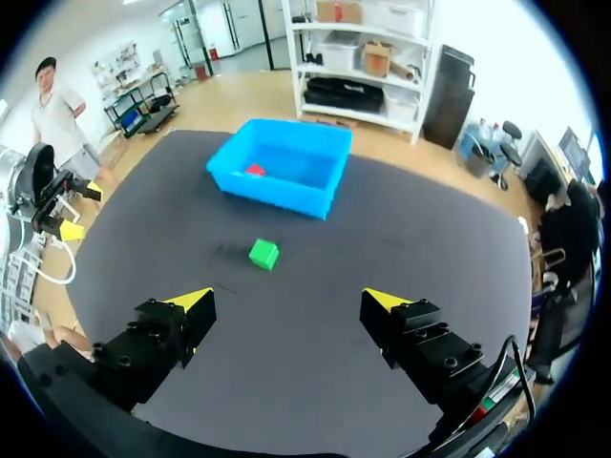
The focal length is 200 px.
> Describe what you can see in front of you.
A dark table holds a blue open bin with a small red object inside, and a green block sits on the table nearby. Two black gripper jaws with yellow tips reach in from the bottom of the view. Behind the table are a white shelf with boxes and containers, a person standing at the left, and a bright room with a light wooden-looking floor.
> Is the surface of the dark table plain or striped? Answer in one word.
Plain
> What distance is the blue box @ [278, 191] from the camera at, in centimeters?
31.0 cm
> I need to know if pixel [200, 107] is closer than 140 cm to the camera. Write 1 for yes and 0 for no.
0
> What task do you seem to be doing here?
Probably putting small blocks into a bin
